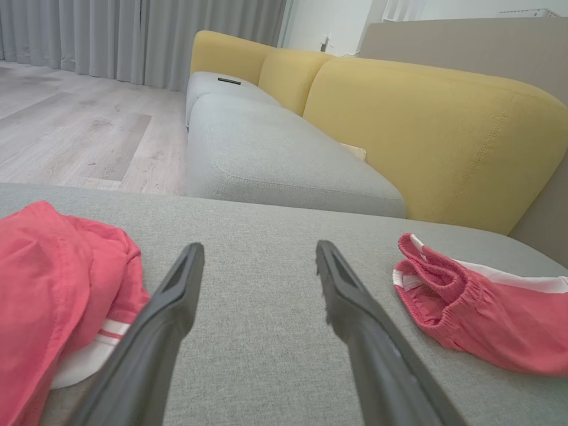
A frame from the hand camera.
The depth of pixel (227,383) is 186 millimeters.
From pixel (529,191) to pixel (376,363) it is 980 millimeters.
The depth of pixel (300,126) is 1171 millimeters.
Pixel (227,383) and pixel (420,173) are 815 millimeters apart.
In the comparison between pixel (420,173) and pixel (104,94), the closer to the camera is pixel (420,173).
